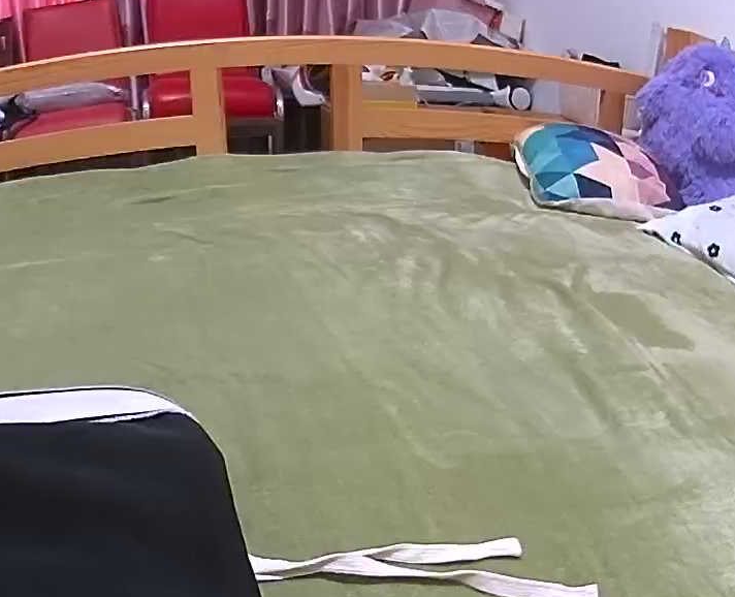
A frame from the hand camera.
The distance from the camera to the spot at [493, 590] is 14.1 inches.
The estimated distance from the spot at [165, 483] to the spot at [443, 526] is 7.4 inches.
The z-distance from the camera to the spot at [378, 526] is 15.8 inches.
